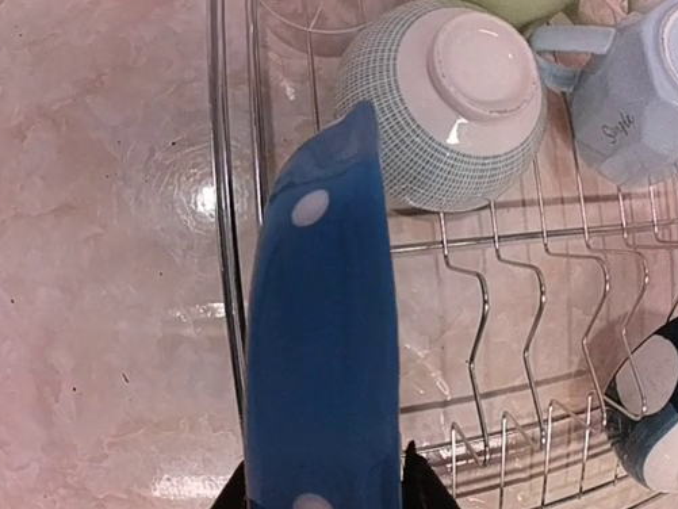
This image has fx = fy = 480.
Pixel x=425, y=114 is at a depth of 0.189 m.
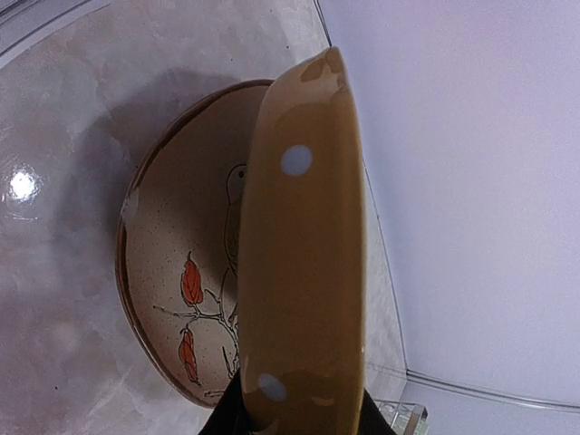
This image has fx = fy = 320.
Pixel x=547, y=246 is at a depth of 0.324 m.
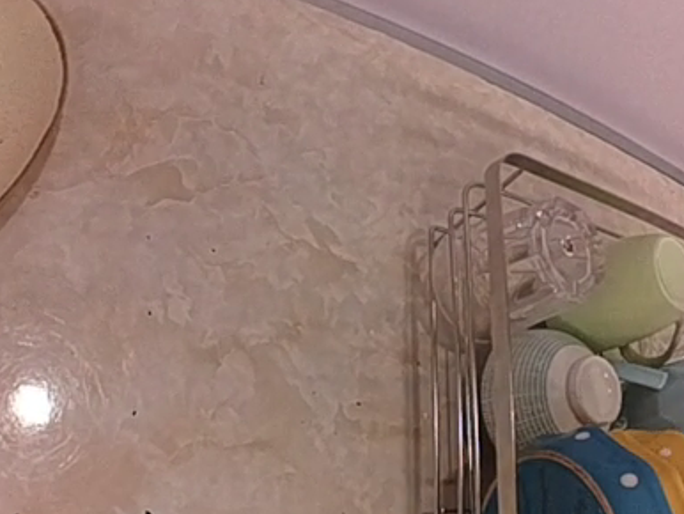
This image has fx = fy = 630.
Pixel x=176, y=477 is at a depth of 0.321 m.
